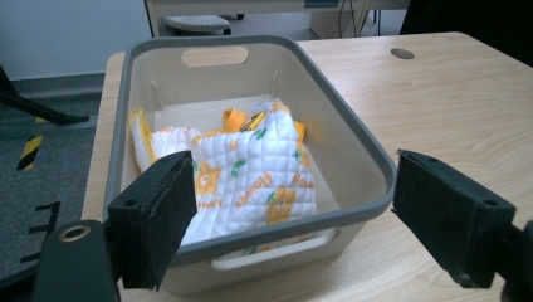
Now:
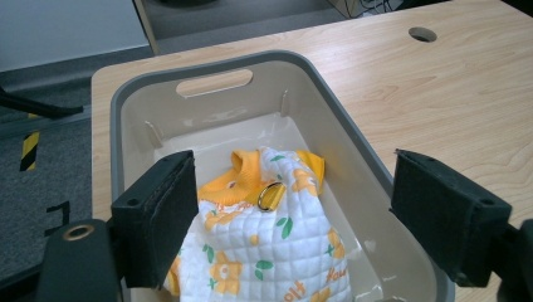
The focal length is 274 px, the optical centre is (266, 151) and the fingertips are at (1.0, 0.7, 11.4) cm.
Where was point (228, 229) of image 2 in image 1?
[212, 140]
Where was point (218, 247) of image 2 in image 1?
[201, 158]
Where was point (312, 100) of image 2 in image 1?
[297, 74]
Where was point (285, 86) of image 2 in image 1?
[276, 68]
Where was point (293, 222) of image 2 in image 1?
[267, 129]
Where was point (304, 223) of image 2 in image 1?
[277, 130]
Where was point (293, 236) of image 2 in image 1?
[265, 137]
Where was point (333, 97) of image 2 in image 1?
[319, 73]
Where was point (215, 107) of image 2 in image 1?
[213, 81]
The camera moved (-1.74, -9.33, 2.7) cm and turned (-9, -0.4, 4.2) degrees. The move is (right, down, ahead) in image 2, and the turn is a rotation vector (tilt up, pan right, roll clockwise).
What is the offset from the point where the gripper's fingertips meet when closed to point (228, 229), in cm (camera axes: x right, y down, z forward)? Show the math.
Match in image 1: (212, 140)
Lens distortion: small
With the camera's turn undone = (212, 140) rotated by (9, 0.4, -4.2) degrees = (211, 100)
Parallax in y = 100 - 229 = -129 px
Pixels from centre = 100 - 151 = -51 px
Depth = (focal length * move down - pixels from centre * move ahead) / parallax = (274 * (-9.33) - (-51) * 2.7) / (-129) = (-2556.42 - (-137.7)) / (-129) = -2418.72 / (-129) = 18.7 cm
Right of the camera = (x - centre x) * depth / focal length = (228 - 266) * 18.7 / 274 = -2.6 cm
Down from the camera = (y - centre y) * depth / focal length = (229 - 151) * 18.7 / 274 = 5.3 cm
Offset = (right, down, depth) - fingertips = (-2.6, 5.3, 18.7) - (1.0, 0.7, 11.4) = (-3.6, 4.6, 7.3) cm
Between the fingers? no
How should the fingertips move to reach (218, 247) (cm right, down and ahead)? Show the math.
Match in image 1: (201, 158)
Lens distortion: small
With the camera's turn undone = (201, 158) rotated by (9, 0.4, -4.2) degrees = (202, 120)
Parallax in y = 120 - 247 = -127 px
Pixels from centre = 120 - 151 = -31 px
Depth = (focal length * move down - pixels from centre * move ahead) / parallax = (274 * (-9.33) - (-31) * 2.7) / (-127) = (-2556.42 - (-83.7)) / (-127) = -2472.72 / (-127) = 19.5 cm
Right of the camera = (x - centre x) * depth / focal length = (218 - 266) * 19.5 / 274 = -3.4 cm
Down from the camera = (y - centre y) * depth / focal length = (247 - 151) * 19.5 / 274 = 6.8 cm
Offset = (right, down, depth) - fingertips = (-3.4, 6.8, 19.5) - (1.0, 0.7, 11.4) = (-4.4, 6.1, 8.1) cm
Between the fingers? no
